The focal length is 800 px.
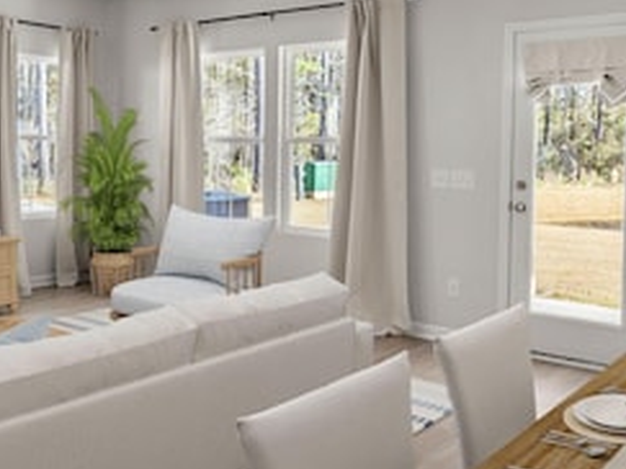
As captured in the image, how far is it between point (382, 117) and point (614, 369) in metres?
3.27

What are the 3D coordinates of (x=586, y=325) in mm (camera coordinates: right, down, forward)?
(1604, 526, 4955)

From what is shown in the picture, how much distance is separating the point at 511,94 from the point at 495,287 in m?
1.22

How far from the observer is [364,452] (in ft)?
5.89

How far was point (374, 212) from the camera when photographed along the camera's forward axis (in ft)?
18.5

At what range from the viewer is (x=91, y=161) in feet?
21.8

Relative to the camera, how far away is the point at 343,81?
583 cm

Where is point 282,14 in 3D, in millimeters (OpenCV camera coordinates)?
(-250, -1719, 6126)

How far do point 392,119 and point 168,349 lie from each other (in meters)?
3.32

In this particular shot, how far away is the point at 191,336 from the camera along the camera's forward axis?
8.46 ft

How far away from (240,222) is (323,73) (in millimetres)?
1442

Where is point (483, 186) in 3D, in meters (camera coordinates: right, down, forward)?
(1.08, -0.32, 5.24)

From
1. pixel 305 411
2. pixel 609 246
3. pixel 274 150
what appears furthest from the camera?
pixel 274 150

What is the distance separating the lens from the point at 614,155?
15.7 ft

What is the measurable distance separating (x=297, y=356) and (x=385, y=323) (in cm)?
268

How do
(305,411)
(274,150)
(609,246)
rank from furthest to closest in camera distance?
(274,150) → (609,246) → (305,411)

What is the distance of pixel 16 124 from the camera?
6.50m

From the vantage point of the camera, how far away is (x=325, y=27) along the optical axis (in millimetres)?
5922

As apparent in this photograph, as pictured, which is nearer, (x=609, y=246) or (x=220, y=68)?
(x=609, y=246)

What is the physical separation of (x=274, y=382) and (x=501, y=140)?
283 centimetres

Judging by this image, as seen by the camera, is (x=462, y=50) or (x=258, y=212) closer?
(x=462, y=50)

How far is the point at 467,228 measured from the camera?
533 cm
